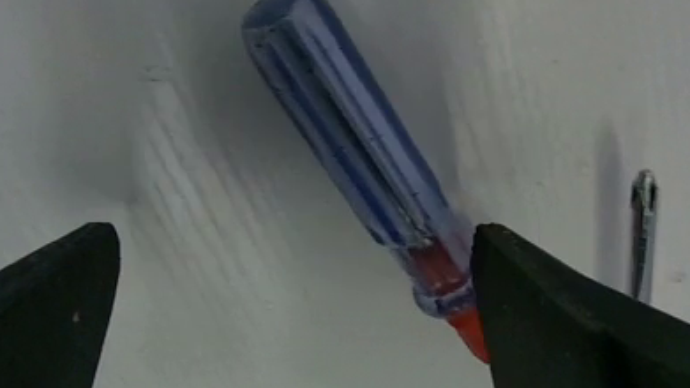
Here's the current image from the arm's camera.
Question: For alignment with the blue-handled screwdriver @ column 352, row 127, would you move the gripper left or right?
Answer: Right.

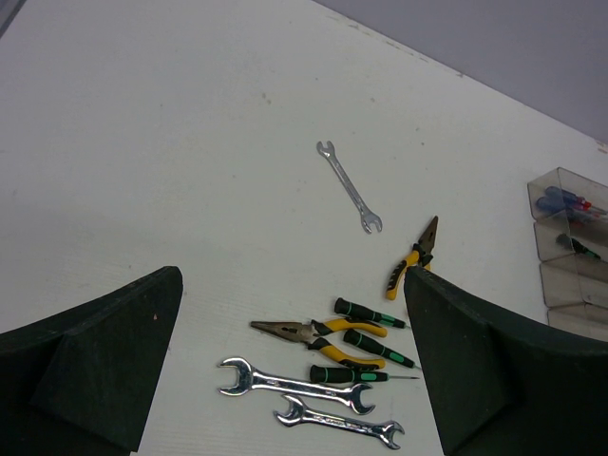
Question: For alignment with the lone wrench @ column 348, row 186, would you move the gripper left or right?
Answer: Right.

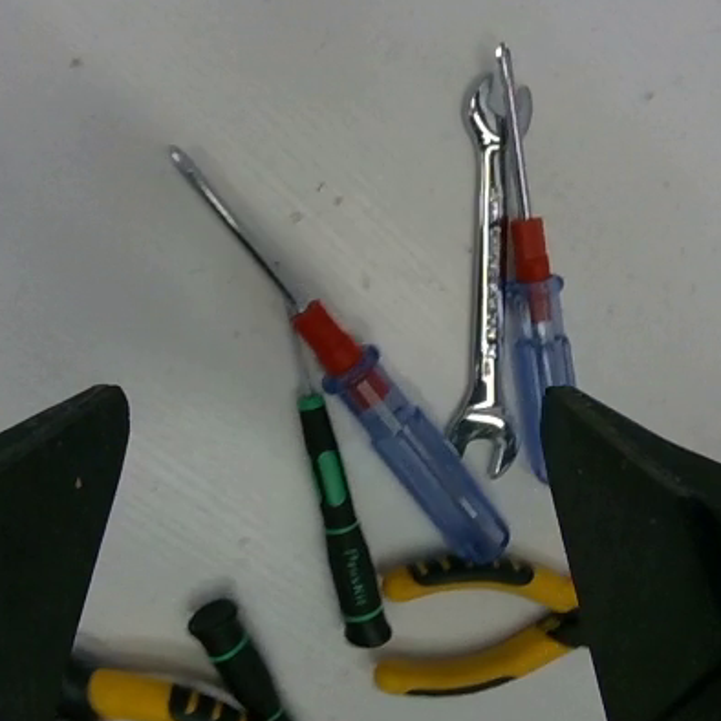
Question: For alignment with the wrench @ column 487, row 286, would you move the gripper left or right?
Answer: Right.

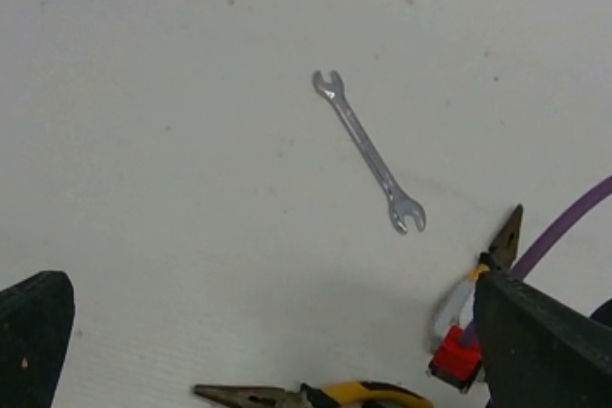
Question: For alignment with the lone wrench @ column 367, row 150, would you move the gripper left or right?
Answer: Right.

